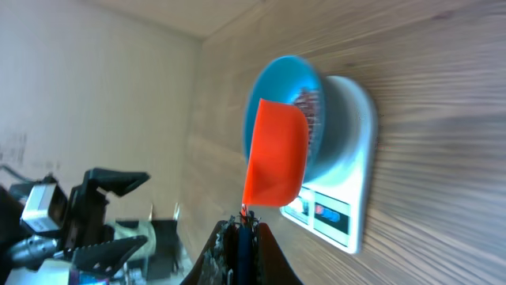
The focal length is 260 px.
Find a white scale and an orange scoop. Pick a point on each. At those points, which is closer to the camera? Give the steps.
White scale: pixel (326, 210), depth ~ 34.1 cm
Orange scoop: pixel (278, 153), depth ~ 13.4 cm
Compare the depths: 13.4 < 34.1
Closer: orange scoop
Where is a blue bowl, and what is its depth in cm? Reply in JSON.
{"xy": [288, 75], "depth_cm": 35.3}
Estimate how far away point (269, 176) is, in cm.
13.3
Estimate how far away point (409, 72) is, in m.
0.280
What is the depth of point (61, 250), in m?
0.307
